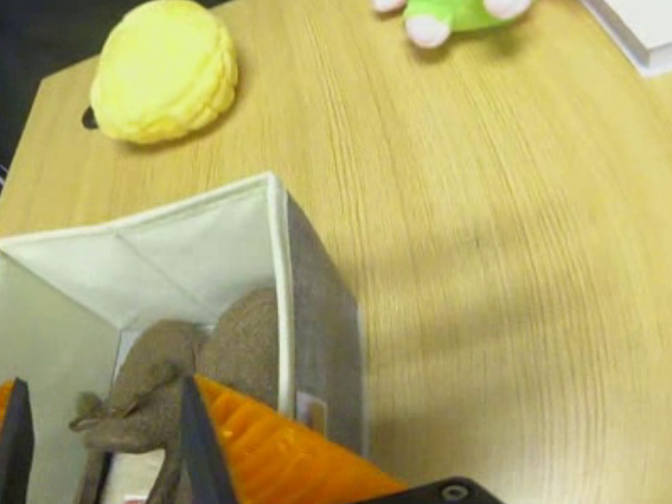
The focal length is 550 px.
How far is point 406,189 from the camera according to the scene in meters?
0.449

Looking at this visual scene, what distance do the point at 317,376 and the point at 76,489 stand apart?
22.3cm

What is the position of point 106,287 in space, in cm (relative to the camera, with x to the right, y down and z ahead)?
(-14.7, 2.9, 33.9)

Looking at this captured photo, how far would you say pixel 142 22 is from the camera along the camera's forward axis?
19.57 inches

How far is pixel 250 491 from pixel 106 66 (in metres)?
0.522

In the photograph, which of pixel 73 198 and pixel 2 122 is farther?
pixel 2 122

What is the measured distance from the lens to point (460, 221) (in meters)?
0.421

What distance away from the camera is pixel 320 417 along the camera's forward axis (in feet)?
0.802

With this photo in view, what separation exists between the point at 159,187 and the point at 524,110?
36.1 centimetres

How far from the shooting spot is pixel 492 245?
40.4cm

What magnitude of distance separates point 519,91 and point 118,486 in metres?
0.470

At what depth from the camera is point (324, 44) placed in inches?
21.86

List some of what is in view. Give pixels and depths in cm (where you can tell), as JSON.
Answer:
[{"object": "storage box", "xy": [85, 295], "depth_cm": 34.7}, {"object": "wooden table", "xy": [607, 272]}]

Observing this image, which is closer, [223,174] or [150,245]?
[150,245]

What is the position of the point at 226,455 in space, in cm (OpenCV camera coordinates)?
(-2.0, 5.3, 11.6)

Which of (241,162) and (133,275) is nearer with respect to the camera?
(133,275)

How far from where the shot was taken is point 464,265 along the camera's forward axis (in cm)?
40.5

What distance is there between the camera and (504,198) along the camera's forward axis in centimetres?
41.7
